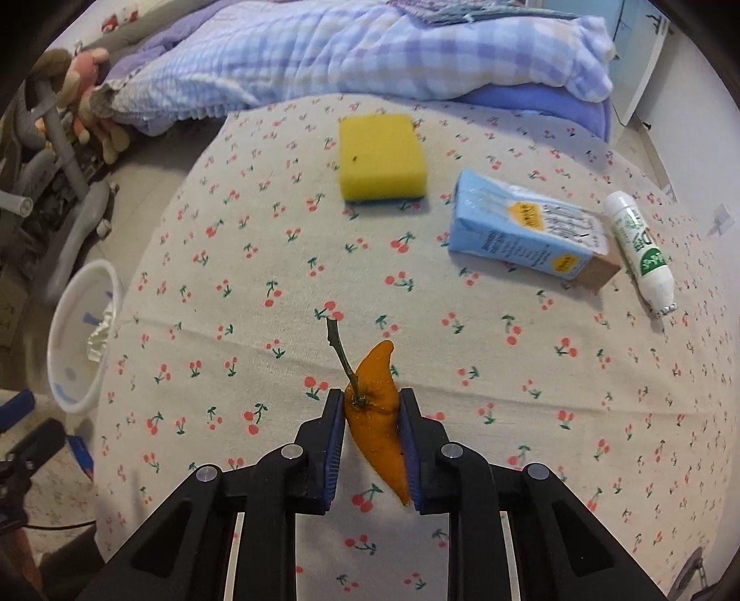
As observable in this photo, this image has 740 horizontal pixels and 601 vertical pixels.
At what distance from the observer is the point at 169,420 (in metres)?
0.148

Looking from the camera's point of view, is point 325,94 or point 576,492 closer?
point 576,492

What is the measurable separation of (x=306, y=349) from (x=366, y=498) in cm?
9.0

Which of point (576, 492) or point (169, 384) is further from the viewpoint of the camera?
point (169, 384)

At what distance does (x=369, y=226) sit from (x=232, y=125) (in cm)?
28.2

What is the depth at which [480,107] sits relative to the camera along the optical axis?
0.780 ft

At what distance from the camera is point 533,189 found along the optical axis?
0.196 metres

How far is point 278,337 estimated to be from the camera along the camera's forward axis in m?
0.164

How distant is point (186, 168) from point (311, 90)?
730 millimetres

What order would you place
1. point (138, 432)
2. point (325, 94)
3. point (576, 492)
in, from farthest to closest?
1. point (325, 94)
2. point (138, 432)
3. point (576, 492)

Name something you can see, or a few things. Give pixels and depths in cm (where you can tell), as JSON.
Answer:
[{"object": "yellow sponge", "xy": [381, 156], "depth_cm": 17.0}, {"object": "light blue carton", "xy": [527, 227], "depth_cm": 14.2}, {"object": "thin green stem", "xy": [340, 348]}, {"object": "rumpled quilt", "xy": [323, 50]}]

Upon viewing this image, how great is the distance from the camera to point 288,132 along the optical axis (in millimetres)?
237

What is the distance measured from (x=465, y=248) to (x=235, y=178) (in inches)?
8.44

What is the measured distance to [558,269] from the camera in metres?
0.153

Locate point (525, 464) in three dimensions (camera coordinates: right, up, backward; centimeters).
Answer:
(8.6, -7.8, -13.1)

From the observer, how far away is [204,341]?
16.5 cm

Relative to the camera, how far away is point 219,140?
0.265 m

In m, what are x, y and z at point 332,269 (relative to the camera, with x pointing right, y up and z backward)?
(-0.025, 0.036, -0.177)
